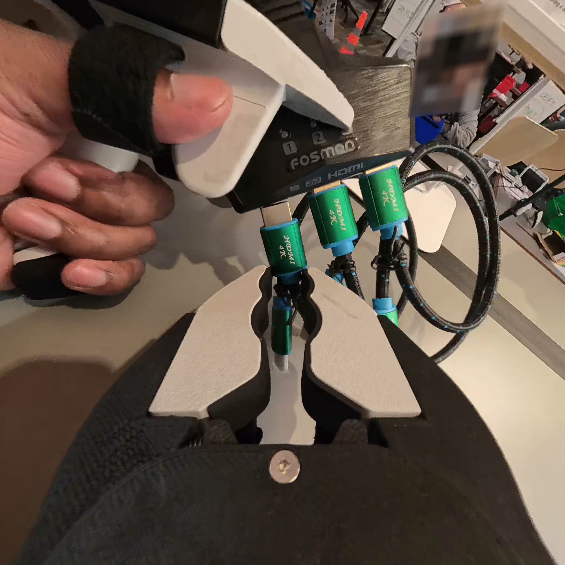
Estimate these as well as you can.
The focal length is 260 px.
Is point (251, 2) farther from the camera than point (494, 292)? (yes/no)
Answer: no
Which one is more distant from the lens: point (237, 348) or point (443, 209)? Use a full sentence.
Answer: From the camera's viewpoint, the farther of point (237, 348) and point (443, 209) is point (443, 209).
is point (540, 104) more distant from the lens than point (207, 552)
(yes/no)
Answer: yes
